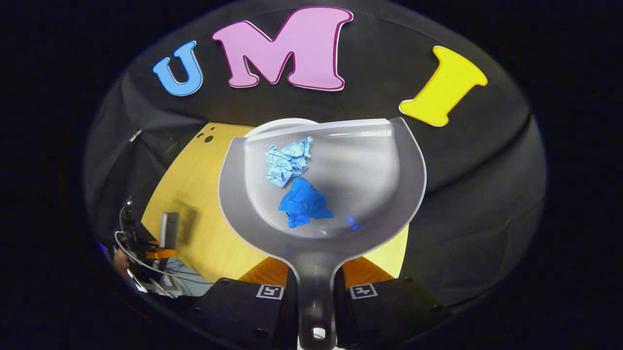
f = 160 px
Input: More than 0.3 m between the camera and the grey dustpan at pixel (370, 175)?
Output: No
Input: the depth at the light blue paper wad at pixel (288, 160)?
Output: About 0.170 m
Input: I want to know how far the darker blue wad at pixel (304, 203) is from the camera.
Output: About 0.158 m
